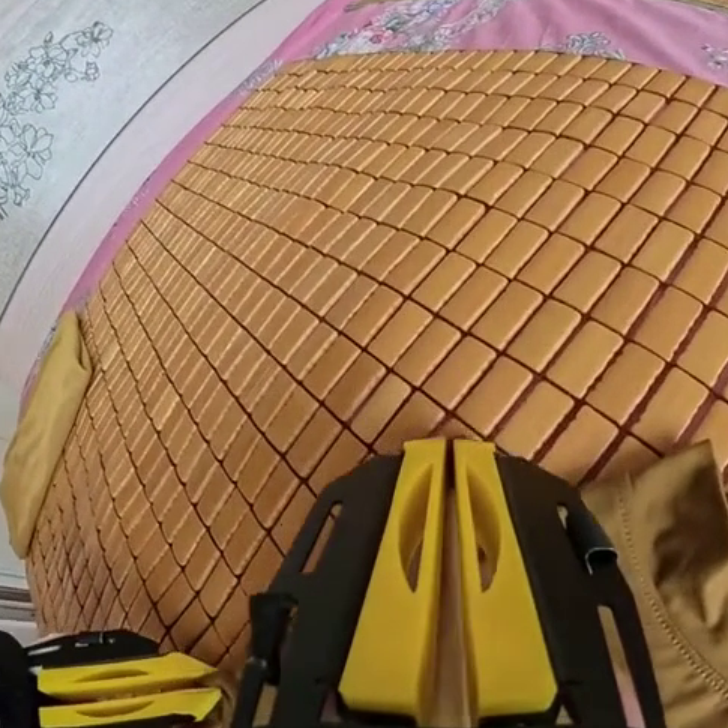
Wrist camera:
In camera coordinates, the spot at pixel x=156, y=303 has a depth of 0.462 metres.
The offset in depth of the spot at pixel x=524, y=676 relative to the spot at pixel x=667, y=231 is -0.137 metres.
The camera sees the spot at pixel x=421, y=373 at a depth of 0.225 metres.
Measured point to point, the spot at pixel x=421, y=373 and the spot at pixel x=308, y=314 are 0.105 metres apart.
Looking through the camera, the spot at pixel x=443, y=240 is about 0.260 metres away.
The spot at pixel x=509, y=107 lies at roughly 0.299 metres from the camera.
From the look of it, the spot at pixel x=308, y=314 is 0.295 metres from the camera.
